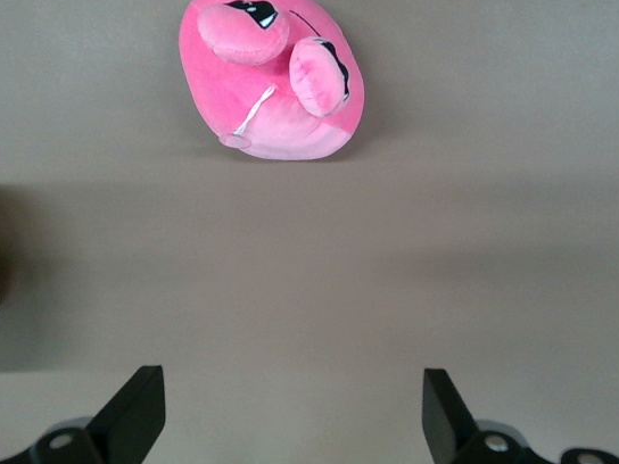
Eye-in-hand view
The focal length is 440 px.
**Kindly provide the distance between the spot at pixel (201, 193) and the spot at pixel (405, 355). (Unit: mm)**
332

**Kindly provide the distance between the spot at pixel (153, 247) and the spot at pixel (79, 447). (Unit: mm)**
458

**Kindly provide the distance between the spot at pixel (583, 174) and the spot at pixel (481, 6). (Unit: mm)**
226

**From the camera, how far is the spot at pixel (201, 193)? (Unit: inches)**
21

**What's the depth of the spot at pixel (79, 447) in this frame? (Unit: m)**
0.11

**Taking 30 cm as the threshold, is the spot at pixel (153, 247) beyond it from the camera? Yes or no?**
yes

